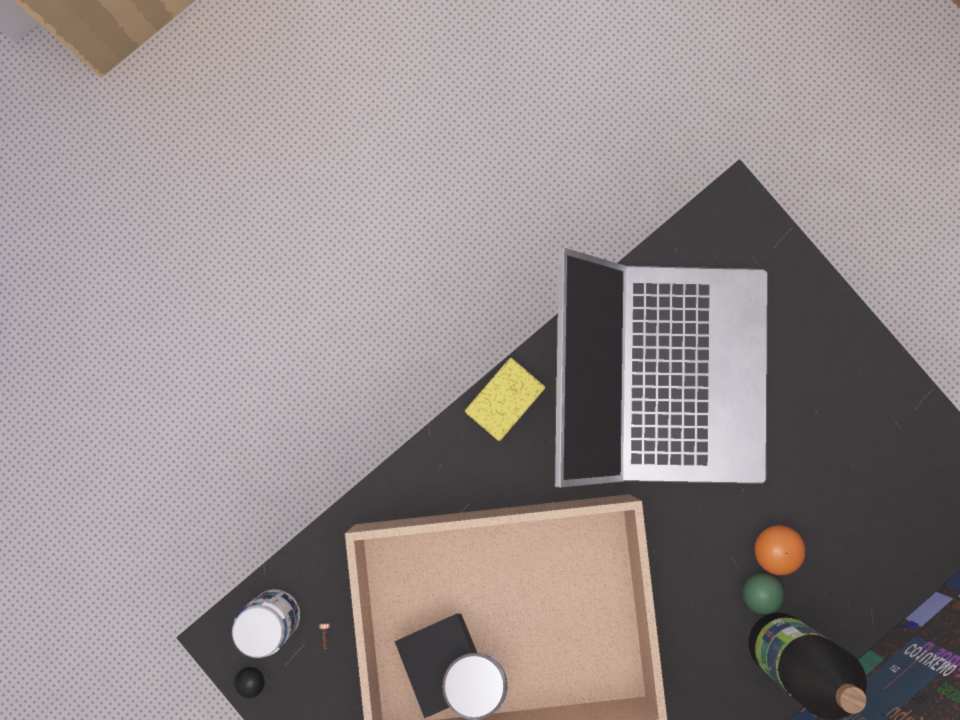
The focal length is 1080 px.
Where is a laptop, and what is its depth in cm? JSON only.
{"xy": [660, 373], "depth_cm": 156.9}
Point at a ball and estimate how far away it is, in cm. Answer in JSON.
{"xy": [763, 593], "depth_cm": 151.0}
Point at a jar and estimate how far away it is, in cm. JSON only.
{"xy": [266, 623], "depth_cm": 143.5}
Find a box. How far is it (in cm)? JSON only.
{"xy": [434, 659], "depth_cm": 148.7}
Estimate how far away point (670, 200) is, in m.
2.254
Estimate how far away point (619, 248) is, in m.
2.248
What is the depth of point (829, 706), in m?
1.289
